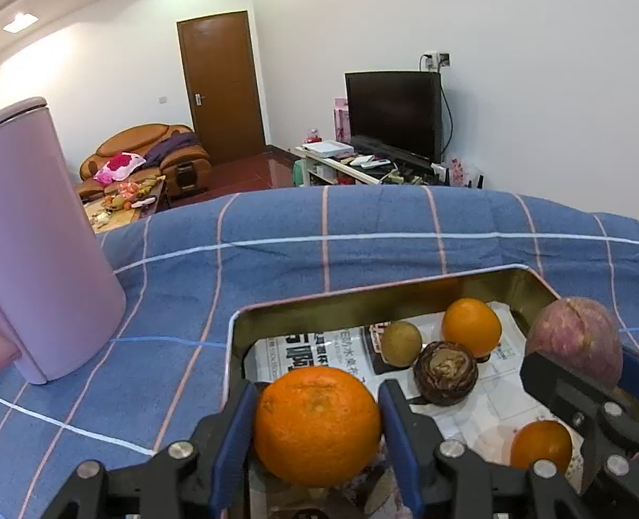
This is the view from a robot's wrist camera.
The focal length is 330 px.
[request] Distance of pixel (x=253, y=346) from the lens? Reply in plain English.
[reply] Pixel (x=253, y=346) lies at roughly 7.6 in from the camera.
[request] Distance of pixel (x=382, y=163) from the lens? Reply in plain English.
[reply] Pixel (x=382, y=163) lies at roughly 64.9 in from the camera.
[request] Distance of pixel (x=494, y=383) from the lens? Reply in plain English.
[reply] Pixel (x=494, y=383) lies at roughly 6.6 in from the camera.
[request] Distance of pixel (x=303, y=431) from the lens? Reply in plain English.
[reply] Pixel (x=303, y=431) lies at roughly 3.5 in from the camera.
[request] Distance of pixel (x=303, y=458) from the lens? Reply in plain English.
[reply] Pixel (x=303, y=458) lies at roughly 3.4 in from the camera.
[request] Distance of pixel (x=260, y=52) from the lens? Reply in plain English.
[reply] Pixel (x=260, y=52) lies at roughly 136.6 in from the camera.
